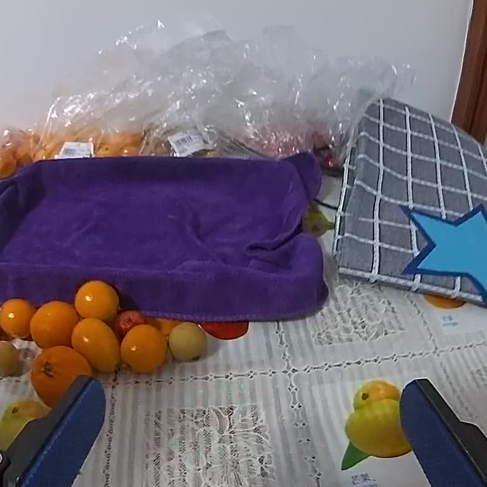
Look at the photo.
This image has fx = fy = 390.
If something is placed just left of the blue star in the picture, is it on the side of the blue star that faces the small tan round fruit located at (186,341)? yes
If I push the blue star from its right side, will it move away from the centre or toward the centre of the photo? toward the centre
